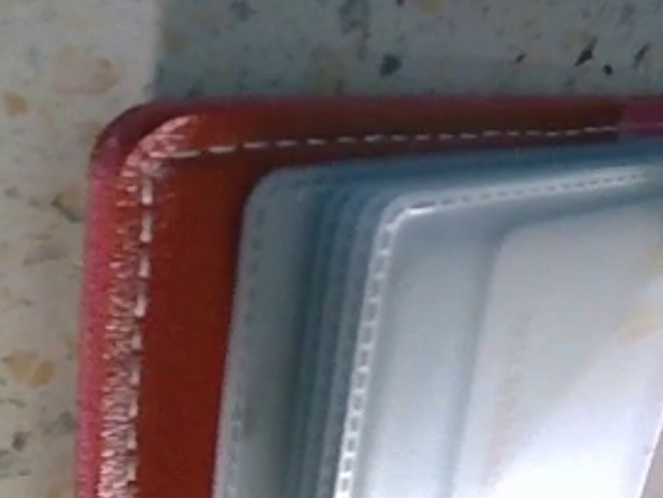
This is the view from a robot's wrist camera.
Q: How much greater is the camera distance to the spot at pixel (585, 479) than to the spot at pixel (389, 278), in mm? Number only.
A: 32
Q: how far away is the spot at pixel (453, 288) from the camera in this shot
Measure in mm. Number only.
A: 79
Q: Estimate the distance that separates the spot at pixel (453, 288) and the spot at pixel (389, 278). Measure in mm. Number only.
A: 8
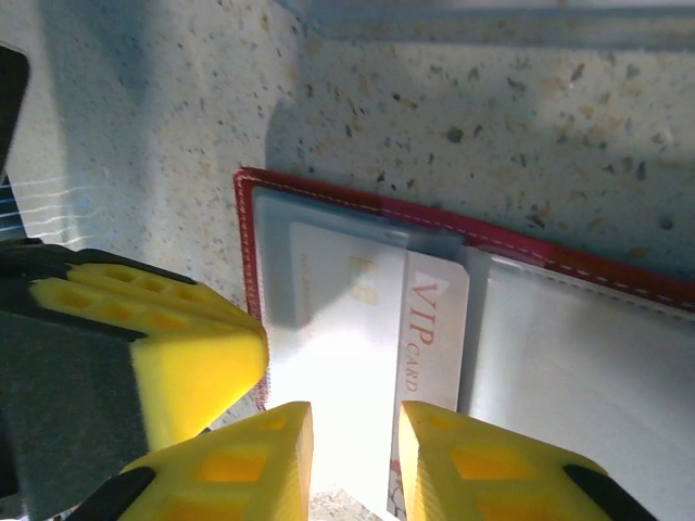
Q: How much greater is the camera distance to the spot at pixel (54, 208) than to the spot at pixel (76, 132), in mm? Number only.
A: 107
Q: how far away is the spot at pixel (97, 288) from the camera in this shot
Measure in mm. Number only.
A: 123
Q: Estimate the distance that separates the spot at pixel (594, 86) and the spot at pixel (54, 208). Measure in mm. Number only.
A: 424
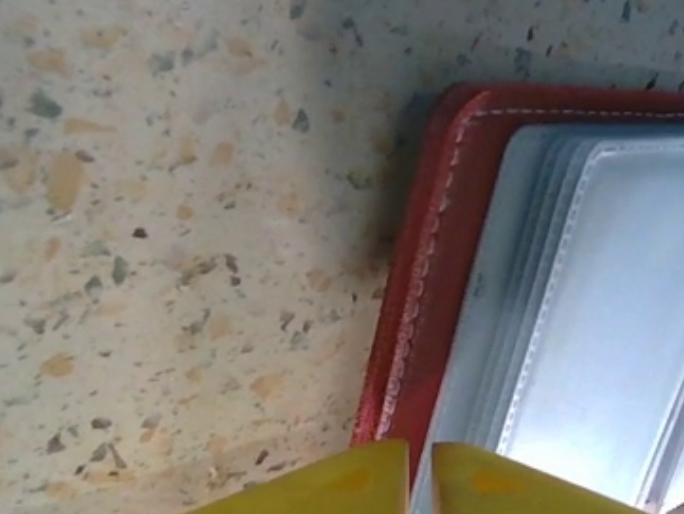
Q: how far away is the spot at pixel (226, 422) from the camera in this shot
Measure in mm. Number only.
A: 94
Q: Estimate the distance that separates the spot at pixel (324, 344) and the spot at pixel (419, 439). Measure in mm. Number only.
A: 20
